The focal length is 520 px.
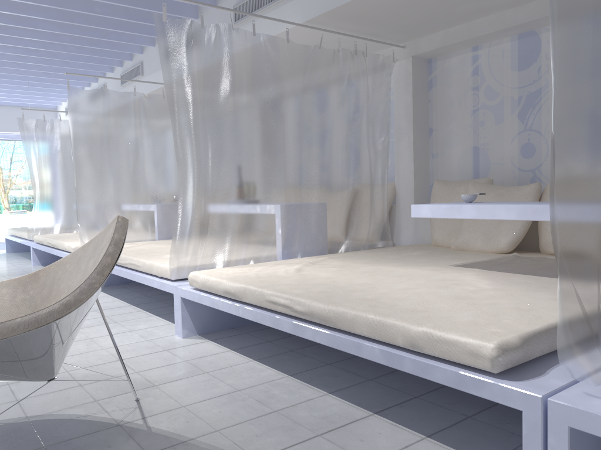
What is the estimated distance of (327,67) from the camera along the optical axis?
369cm

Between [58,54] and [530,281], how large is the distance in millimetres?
5778

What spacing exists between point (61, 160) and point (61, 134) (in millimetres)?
331

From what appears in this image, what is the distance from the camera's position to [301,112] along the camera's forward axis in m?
3.62

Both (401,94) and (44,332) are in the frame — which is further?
(401,94)

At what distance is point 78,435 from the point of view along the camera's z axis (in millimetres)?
1825

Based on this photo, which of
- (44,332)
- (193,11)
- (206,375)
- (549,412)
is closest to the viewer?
(549,412)

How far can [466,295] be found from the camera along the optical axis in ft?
6.62

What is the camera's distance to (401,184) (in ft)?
14.1

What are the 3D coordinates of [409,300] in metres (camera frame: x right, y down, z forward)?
(0.42, 0.29, 1.97)

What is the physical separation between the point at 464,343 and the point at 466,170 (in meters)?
2.75

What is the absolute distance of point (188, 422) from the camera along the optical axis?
1903 mm

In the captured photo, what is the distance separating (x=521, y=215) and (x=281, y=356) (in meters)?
1.32

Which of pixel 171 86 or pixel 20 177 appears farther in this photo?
pixel 20 177

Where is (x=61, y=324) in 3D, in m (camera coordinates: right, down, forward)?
(-0.73, 0.31, 1.60)

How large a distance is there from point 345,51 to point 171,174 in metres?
2.39

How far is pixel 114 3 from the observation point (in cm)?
436

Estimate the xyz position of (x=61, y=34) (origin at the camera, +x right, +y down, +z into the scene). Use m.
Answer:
(-2.48, -1.98, 5.39)

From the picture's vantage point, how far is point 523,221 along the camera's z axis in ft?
10.6

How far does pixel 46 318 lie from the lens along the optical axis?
1538 mm

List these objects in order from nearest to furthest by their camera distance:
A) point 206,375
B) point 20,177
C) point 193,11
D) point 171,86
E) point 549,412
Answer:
point 549,412 → point 206,375 → point 171,86 → point 193,11 → point 20,177

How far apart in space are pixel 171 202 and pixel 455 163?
2.85 metres

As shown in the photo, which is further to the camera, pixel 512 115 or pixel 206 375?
pixel 512 115
